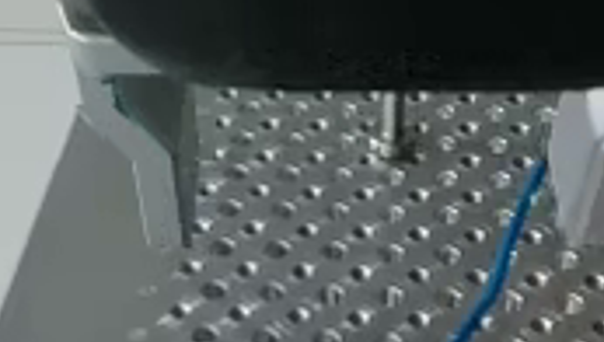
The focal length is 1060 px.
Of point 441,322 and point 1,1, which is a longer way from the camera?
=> Point 1,1.
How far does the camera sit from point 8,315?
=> Around 14.3in.
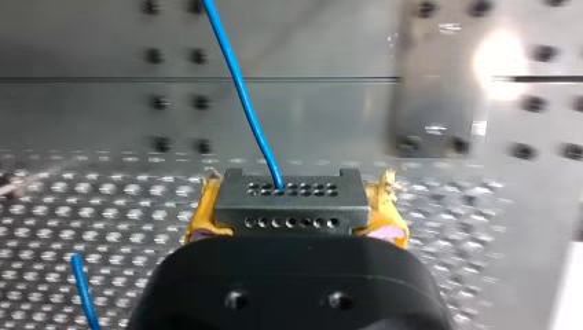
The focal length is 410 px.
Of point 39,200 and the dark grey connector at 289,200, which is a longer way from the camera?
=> Point 39,200.
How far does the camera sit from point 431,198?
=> Around 11.1in.
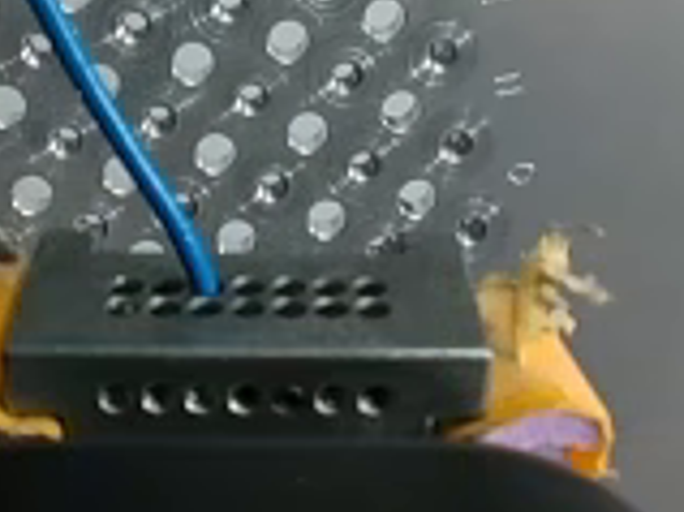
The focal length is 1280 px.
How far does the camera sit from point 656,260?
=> Around 11.5in.
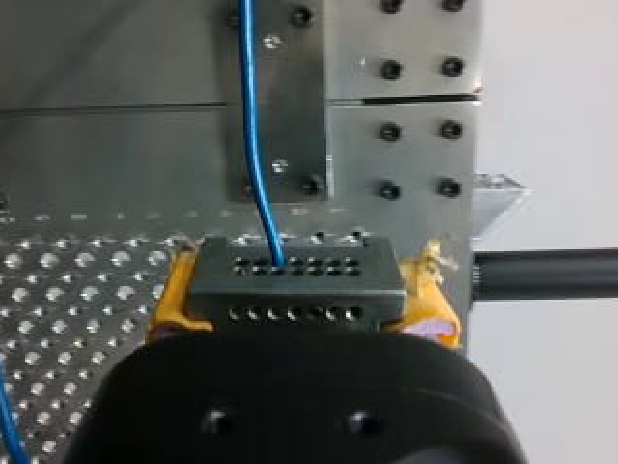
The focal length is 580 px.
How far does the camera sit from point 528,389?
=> Around 14.9in.
